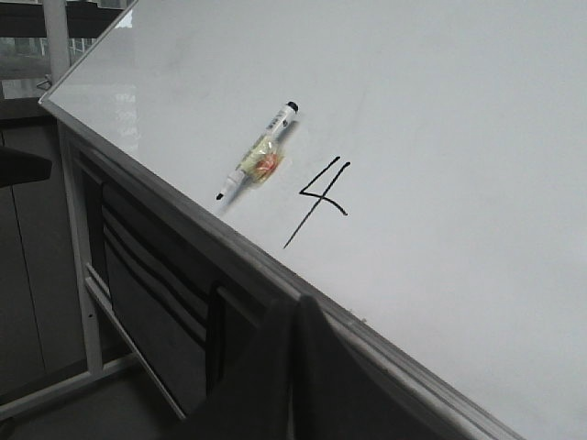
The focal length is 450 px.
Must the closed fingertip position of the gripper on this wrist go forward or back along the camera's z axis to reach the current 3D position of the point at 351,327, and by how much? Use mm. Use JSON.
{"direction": "forward", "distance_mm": 215}

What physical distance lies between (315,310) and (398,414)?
0.133ft

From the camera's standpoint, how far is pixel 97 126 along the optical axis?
737 mm

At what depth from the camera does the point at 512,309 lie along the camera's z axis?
292mm

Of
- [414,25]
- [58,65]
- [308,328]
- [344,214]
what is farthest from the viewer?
[58,65]

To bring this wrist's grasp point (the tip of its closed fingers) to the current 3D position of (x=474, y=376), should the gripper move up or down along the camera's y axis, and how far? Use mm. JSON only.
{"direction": "down", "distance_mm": 71}

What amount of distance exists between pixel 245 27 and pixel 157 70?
175mm

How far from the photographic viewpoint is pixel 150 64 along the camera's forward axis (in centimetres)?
75.6

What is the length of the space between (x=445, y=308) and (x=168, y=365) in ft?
2.003

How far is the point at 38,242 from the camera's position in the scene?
43.03 inches

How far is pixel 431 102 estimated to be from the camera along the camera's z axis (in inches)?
16.14

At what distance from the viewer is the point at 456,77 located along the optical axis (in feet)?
1.341

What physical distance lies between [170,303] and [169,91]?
12.73 inches

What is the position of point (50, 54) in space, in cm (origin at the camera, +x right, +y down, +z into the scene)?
(-50.3, -31.9, 92.6)

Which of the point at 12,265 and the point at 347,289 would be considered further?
the point at 12,265

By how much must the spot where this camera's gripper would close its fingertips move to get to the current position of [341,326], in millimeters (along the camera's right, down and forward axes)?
(32, 55, 217)

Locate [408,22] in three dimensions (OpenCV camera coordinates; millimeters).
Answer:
(118, -200, 480)

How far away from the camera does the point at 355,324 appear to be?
0.335 m

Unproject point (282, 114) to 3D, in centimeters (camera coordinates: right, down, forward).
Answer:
(-1.6, -10.2, 47.7)

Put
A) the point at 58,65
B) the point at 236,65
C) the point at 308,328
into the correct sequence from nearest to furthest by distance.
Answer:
the point at 308,328, the point at 236,65, the point at 58,65

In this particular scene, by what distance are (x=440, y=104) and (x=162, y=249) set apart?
0.451 meters

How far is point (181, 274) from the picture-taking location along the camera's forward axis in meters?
0.631

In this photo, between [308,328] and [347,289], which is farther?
[347,289]

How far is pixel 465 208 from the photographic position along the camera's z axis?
0.342 meters

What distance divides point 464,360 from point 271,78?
40.0cm

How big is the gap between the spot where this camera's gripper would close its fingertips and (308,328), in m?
0.024

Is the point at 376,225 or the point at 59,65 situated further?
the point at 59,65
